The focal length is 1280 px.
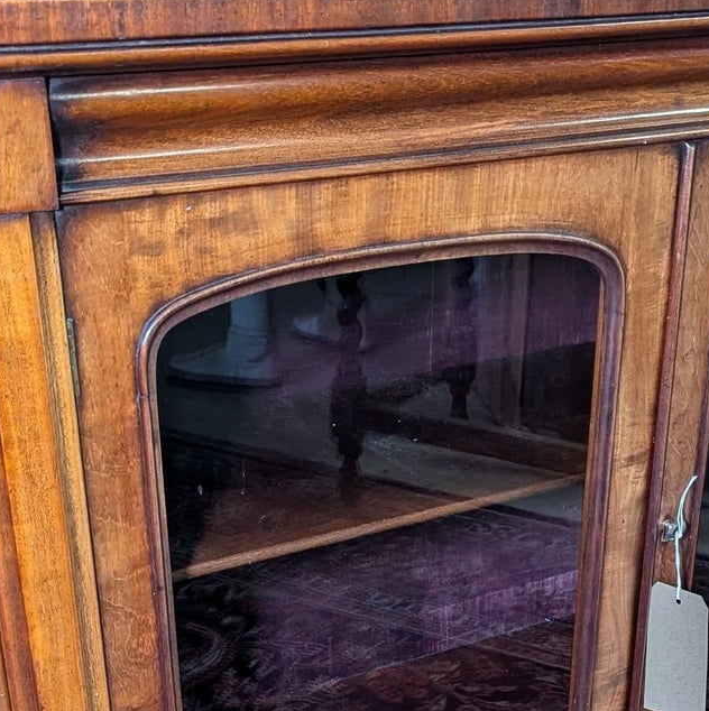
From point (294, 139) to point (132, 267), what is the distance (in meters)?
0.14

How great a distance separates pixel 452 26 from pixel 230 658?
22.5 inches

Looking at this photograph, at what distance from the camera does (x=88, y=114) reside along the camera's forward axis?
2.70 feet

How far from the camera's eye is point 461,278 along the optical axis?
1.04m

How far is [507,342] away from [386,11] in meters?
0.33

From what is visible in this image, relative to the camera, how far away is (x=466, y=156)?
96 cm

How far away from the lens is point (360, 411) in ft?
3.69

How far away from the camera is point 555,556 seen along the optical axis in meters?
1.17

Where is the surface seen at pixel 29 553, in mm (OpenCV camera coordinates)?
(-222, 136, 885)

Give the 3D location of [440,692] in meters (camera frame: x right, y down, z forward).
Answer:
(0.09, 0.35, 1.29)

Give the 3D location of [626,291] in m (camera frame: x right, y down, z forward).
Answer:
(0.23, -0.05, 1.06)

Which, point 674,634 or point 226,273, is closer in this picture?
point 226,273

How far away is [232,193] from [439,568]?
19.7 inches

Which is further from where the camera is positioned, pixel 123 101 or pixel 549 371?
pixel 549 371

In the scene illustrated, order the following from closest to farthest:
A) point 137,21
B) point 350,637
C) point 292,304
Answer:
point 137,21, point 292,304, point 350,637

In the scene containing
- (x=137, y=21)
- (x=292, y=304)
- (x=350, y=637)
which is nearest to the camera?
(x=137, y=21)

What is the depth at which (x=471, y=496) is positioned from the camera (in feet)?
3.81

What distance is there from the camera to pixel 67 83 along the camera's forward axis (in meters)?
0.81

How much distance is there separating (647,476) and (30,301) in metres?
0.57

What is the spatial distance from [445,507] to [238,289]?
340mm

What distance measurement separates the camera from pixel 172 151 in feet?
2.83

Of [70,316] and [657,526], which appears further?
[657,526]

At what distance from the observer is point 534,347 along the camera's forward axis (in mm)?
1103
